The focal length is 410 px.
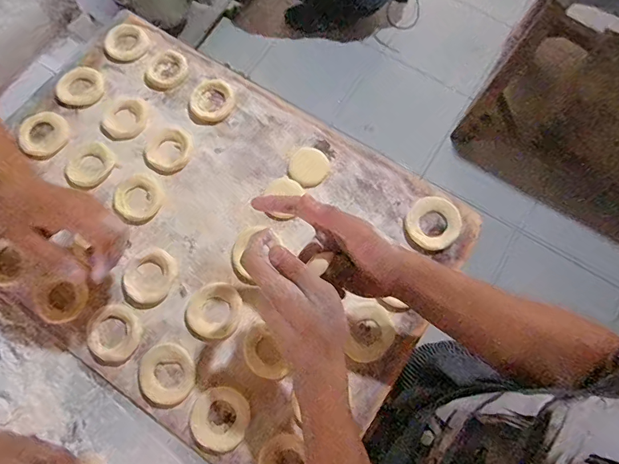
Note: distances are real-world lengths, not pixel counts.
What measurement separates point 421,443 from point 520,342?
143mm

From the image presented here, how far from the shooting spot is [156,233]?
0.536m

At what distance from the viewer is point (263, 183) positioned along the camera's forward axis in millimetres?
555

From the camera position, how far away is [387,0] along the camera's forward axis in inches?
61.54

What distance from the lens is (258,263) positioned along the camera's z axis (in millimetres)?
370

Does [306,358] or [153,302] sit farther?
[153,302]

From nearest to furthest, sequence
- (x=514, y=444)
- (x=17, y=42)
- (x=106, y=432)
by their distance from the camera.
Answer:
(x=514, y=444)
(x=106, y=432)
(x=17, y=42)

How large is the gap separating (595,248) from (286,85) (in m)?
1.396

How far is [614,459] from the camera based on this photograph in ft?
0.784

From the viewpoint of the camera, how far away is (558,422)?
0.290m

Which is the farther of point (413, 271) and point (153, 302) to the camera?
point (153, 302)

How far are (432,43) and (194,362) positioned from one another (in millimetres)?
1650

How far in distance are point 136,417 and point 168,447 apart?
52 mm

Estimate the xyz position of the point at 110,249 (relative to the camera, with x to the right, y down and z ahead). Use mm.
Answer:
(-207, 19, 425)

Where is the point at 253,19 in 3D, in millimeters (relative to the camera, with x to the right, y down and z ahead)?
(-233, -882, 1712)

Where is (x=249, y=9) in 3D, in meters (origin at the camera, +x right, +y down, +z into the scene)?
(-0.248, -0.910, 1.686)

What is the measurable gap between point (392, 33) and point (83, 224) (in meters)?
1.606

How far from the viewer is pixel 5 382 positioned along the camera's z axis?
490 mm

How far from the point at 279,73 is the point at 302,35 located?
0.194m

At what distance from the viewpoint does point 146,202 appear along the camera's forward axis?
547mm

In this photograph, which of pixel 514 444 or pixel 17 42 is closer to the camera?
pixel 514 444

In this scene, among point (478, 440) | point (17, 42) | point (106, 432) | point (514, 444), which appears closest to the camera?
point (514, 444)

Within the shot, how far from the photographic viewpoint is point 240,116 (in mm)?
583
